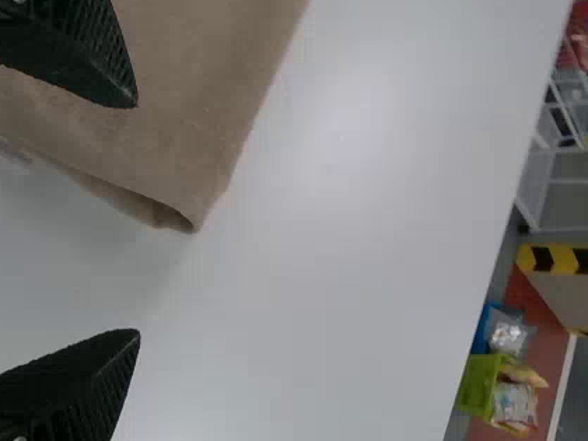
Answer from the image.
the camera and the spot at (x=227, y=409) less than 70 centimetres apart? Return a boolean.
true

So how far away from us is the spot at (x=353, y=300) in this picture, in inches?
18 inches

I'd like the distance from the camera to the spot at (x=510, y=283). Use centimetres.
241 centimetres

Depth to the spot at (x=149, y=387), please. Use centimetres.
34 centimetres

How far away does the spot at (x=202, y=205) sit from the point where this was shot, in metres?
0.35 metres

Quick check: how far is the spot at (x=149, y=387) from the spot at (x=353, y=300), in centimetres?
19 centimetres

